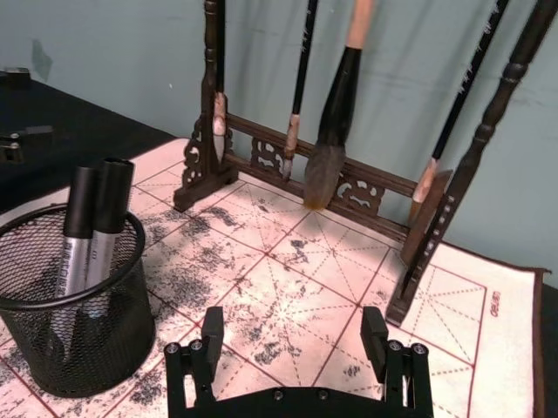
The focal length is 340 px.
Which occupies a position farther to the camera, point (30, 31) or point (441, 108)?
point (30, 31)

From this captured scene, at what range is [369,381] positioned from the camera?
25.0cm

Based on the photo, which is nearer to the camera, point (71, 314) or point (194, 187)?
point (71, 314)

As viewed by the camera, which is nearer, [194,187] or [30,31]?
[194,187]

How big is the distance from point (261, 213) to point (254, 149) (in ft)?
0.27

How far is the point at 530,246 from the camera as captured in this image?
14.13 inches

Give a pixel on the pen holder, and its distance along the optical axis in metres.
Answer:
(74,305), 0.173 metres

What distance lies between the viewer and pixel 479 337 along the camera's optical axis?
0.29 m

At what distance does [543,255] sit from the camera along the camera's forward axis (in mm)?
356

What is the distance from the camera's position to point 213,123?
34.4 centimetres

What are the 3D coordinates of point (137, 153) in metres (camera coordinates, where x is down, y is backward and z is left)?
(-0.078, -0.482, 0.196)

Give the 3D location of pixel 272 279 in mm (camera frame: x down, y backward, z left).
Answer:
(66, -320, 4)

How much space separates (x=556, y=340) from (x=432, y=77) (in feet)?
0.86

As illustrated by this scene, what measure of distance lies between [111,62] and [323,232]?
1.464ft

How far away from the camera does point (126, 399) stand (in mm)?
224

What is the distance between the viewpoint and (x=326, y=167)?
28.5 cm

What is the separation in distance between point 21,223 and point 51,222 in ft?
0.06

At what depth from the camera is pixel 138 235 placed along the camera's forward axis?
0.21m
